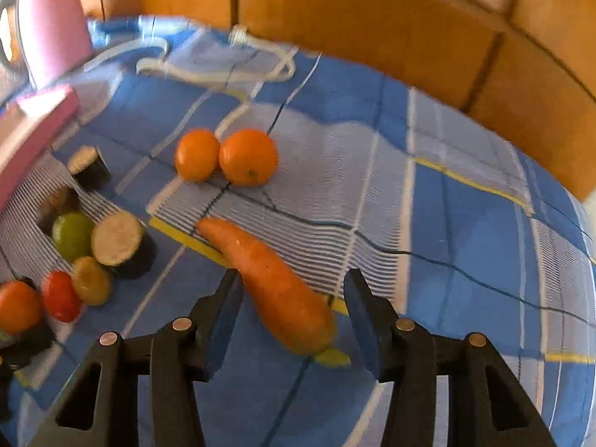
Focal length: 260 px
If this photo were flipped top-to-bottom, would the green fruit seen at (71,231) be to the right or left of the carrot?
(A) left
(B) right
(A)
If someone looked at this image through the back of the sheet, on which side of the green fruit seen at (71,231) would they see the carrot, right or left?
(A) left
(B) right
(A)
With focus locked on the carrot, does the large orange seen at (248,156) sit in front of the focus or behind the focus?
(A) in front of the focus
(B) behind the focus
(B)
